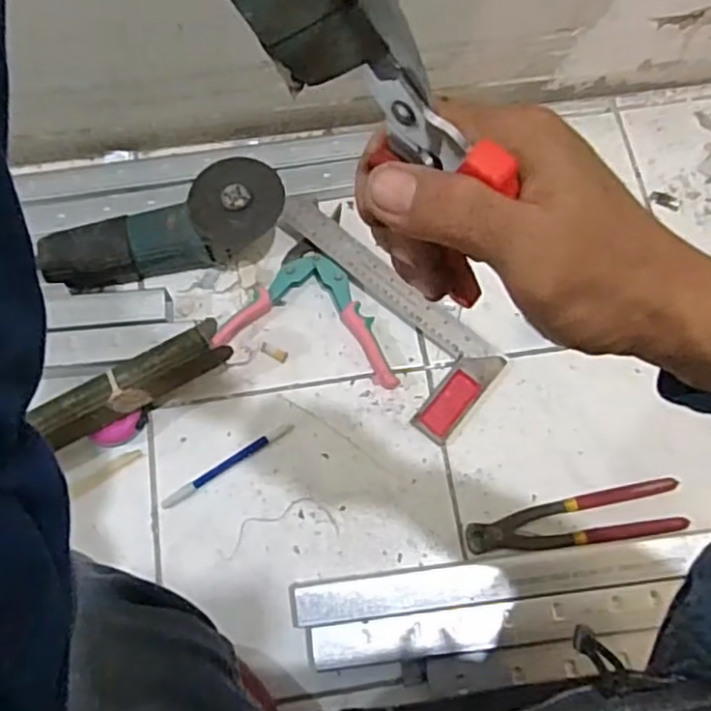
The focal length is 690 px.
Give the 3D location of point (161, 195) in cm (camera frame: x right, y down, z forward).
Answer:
(-22.6, -18.6, 80.6)

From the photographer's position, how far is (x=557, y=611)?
64.0 cm

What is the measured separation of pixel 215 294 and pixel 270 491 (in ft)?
0.76

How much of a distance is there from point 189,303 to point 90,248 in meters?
0.12

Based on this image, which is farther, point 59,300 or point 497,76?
point 497,76

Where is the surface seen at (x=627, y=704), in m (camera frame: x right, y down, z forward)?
(0.112, 0.143, 0.284)

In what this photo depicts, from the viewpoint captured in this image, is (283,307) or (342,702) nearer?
(342,702)

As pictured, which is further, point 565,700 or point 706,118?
point 706,118

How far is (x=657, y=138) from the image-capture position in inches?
34.25

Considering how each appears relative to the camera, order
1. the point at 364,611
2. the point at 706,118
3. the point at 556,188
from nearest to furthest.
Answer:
the point at 556,188, the point at 364,611, the point at 706,118

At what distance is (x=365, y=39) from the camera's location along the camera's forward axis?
20.4cm

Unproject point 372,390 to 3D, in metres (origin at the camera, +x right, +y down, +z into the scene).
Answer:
(0.018, 0.038, 0.748)

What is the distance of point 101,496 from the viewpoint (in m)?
0.70

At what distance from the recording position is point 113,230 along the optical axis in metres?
0.75

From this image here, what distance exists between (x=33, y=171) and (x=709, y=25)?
0.81 m

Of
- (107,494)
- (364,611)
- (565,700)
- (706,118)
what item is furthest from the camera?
(706,118)

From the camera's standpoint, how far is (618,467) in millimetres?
726

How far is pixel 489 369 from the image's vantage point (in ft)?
2.46

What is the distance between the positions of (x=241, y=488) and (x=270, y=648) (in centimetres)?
15.7

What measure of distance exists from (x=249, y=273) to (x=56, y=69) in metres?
0.29

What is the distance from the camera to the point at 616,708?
0.28 m

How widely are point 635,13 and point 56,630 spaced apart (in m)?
0.82

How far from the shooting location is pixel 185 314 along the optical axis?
0.78m
